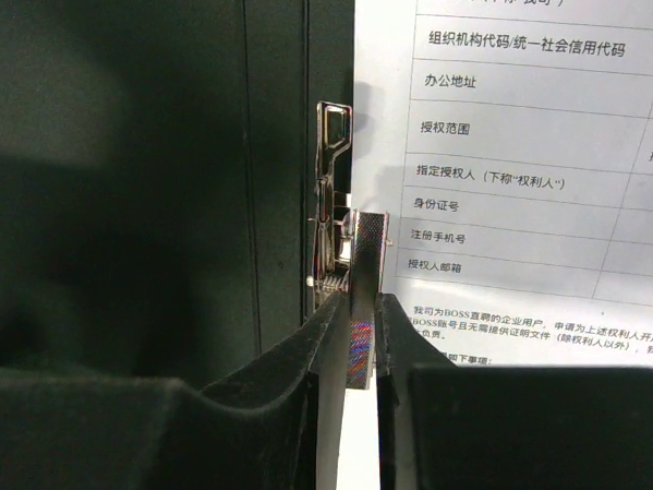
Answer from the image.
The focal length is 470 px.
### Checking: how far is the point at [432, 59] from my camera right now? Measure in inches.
5.2 inches

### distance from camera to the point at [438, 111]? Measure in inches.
5.5 inches

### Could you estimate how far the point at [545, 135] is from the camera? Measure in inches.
5.2 inches

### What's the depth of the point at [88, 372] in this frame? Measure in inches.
9.5 inches

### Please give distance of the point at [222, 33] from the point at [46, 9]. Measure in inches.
2.4 inches

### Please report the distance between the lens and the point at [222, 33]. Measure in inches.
5.8 inches

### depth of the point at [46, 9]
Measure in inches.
6.3 inches

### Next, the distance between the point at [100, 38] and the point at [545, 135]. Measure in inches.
5.6 inches

